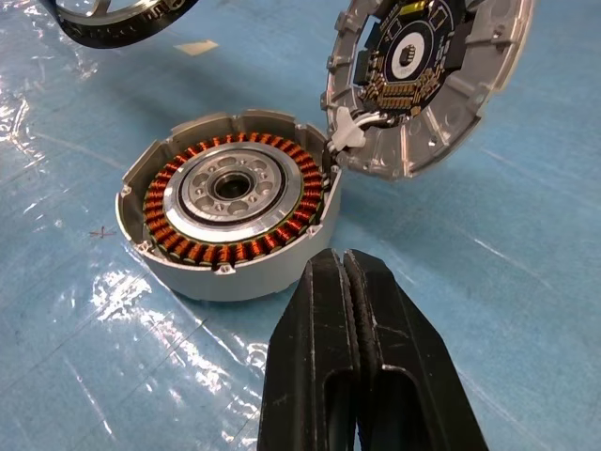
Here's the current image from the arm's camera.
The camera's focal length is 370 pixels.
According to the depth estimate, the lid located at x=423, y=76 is 12.8 cm from the camera.
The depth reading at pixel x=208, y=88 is 26.3 cm.
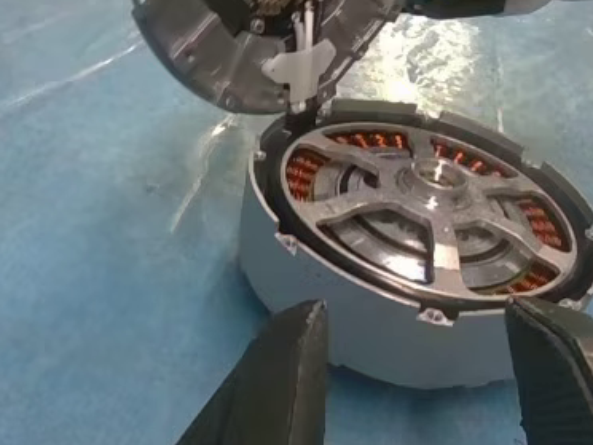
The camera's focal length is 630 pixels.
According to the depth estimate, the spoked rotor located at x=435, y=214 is 13.6 cm from the camera.
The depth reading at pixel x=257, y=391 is 7.1 cm.
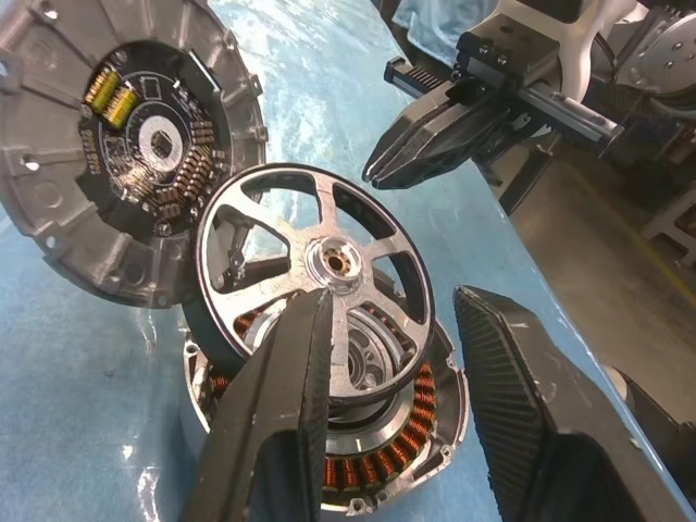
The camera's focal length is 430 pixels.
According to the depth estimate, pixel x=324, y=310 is 8.8 cm from the camera.
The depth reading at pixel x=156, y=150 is 12.0 cm.
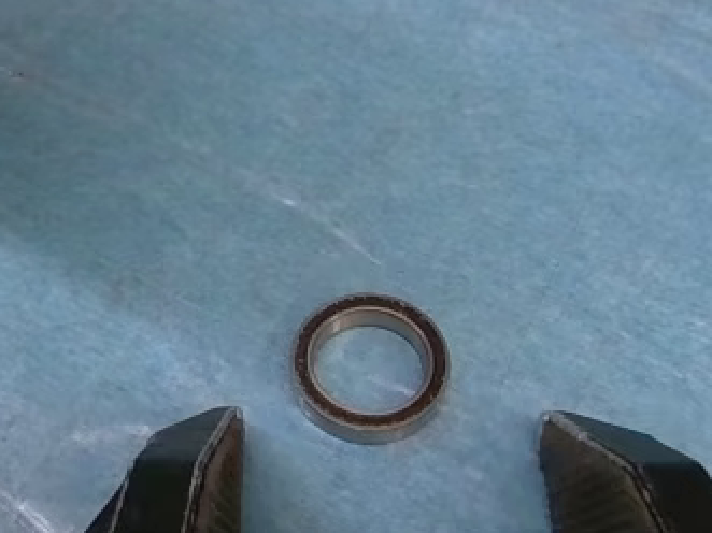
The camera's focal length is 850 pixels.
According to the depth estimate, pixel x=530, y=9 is 15.9 cm from the camera.
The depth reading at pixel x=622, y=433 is 9.9 cm.
